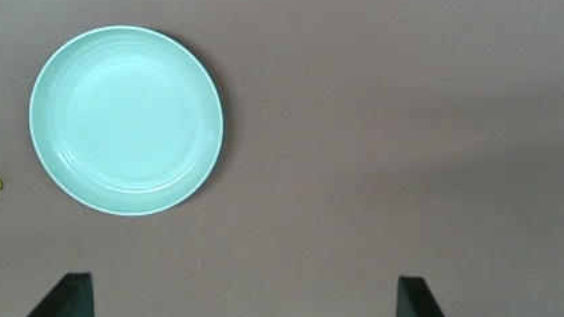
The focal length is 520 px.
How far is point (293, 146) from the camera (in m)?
0.556
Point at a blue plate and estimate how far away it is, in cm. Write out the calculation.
Location: (124, 111)
Endpoints: (30, 120), (222, 120)
Apparent size = 222 - 30 = 192 px
Actual size ~ 19.7 cm
Depth = focal length * actual size / apparent size = 520 * 19.7 / 192 = 53.4 cm
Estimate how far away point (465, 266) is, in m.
0.580
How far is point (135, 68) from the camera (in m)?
0.538
